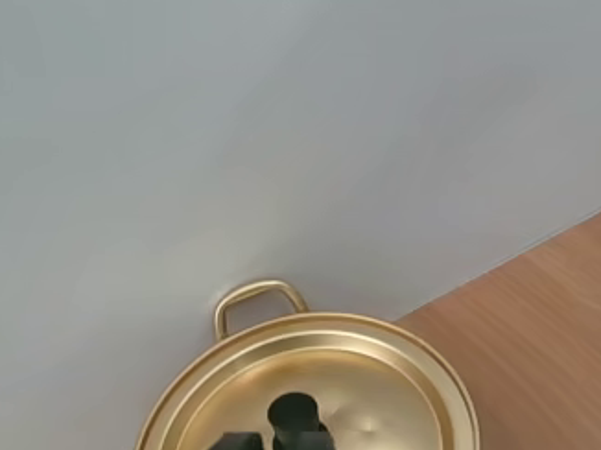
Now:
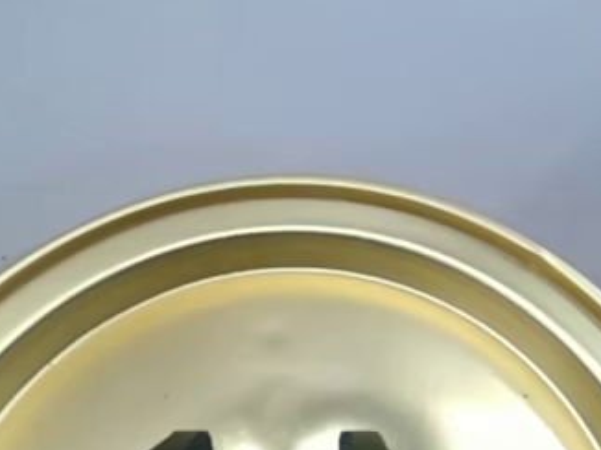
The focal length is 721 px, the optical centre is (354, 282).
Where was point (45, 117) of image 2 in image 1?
out of view
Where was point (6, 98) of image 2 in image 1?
out of view
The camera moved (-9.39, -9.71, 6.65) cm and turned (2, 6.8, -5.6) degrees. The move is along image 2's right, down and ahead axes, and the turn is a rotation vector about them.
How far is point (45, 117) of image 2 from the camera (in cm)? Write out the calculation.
Match in image 1: out of view, so can't triangulate
Estimated depth ≈ 16.5 cm
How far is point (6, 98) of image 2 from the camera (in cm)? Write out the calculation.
Match in image 1: out of view, so can't triangulate
Estimated depth ≈ 15.7 cm
